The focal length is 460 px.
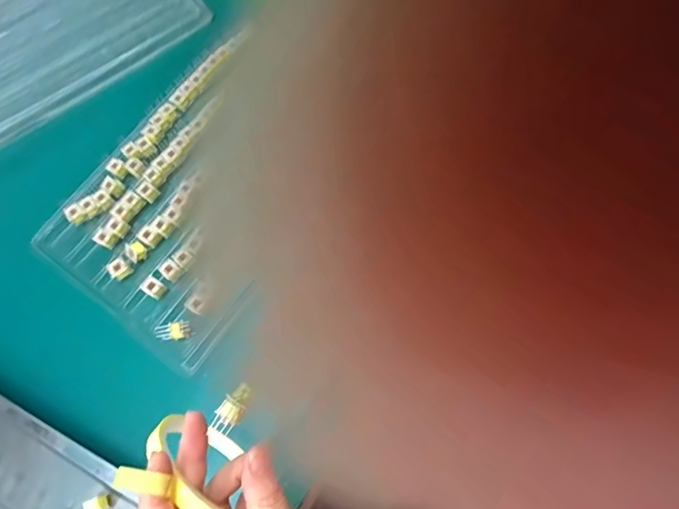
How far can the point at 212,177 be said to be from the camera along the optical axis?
1.393 feet

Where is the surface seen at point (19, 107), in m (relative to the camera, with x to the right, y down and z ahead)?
(-0.342, -0.157, 0.493)

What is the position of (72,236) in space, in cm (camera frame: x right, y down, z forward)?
(-24.9, -1.7, 43.0)

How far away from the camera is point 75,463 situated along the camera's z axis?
351mm

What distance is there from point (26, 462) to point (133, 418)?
0.276 ft

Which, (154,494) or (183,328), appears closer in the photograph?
(154,494)

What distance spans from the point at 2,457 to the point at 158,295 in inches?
6.71

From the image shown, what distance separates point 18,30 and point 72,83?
0.106m

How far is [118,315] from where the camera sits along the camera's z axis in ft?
1.305

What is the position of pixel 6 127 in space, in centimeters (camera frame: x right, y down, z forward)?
(-34.9, -13.4, 48.4)

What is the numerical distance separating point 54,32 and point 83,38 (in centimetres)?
3.5

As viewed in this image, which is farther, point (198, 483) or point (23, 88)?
point (23, 88)

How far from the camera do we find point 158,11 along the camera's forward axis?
0.520m

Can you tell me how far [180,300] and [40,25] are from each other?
0.383 metres

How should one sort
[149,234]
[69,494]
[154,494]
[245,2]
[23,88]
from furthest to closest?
1. [245,2]
2. [23,88]
3. [149,234]
4. [69,494]
5. [154,494]

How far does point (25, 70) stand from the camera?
504 mm

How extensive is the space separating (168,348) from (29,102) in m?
0.325

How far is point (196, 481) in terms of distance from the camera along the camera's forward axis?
0.248m

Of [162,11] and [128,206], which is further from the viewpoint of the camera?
[162,11]

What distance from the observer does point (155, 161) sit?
0.437m

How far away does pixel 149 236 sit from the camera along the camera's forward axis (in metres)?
0.414

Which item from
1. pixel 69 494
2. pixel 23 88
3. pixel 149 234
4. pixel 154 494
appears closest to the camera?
pixel 154 494

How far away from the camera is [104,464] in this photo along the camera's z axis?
1.124ft
